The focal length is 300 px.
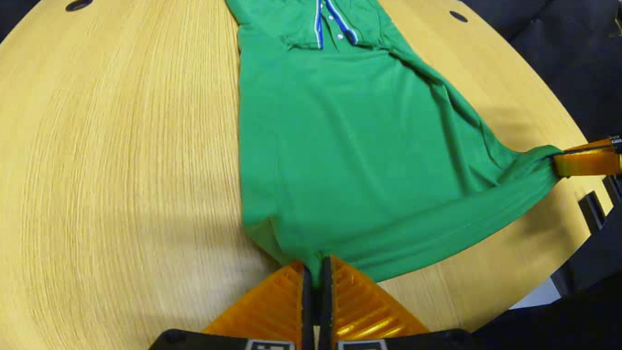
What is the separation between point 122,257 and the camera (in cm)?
18.2

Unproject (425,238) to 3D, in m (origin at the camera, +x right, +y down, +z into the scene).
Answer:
(0.089, 0.059, 0.215)

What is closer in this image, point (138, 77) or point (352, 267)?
point (352, 267)

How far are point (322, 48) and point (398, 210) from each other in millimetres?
239

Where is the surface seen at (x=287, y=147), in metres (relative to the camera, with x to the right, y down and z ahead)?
(-0.021, -0.027, 0.254)

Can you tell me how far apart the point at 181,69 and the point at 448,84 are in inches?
12.70

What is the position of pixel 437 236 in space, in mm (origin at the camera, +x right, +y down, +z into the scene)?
(101, 59, 217)

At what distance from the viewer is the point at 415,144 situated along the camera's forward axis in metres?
0.286

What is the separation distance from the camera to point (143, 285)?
177mm

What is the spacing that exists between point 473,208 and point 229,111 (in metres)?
0.248

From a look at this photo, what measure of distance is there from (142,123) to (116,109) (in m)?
0.039

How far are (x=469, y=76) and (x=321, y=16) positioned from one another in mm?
257

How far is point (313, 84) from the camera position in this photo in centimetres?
29.6

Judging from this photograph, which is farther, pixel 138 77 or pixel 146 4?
pixel 146 4

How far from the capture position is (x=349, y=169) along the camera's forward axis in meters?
0.254

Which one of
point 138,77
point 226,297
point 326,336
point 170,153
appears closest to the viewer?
point 326,336

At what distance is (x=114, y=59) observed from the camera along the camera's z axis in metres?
0.267

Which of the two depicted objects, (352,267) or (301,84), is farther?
(301,84)

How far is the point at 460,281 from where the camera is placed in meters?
0.223

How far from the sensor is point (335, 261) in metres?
0.146

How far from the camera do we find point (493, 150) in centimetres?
29.8

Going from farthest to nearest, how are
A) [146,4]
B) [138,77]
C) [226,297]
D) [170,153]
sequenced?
[146,4] > [138,77] > [170,153] > [226,297]

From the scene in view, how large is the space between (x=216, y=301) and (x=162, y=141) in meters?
0.156
